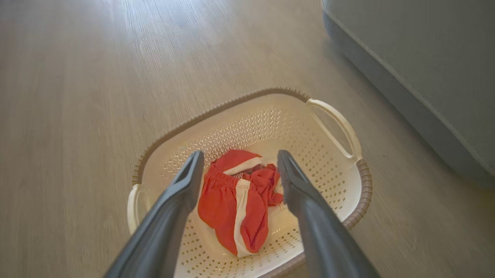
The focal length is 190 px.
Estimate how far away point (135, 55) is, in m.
0.608
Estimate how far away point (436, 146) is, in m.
0.344
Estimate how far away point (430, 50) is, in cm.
27.7
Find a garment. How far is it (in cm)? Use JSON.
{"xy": [236, 199], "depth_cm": 31.7}
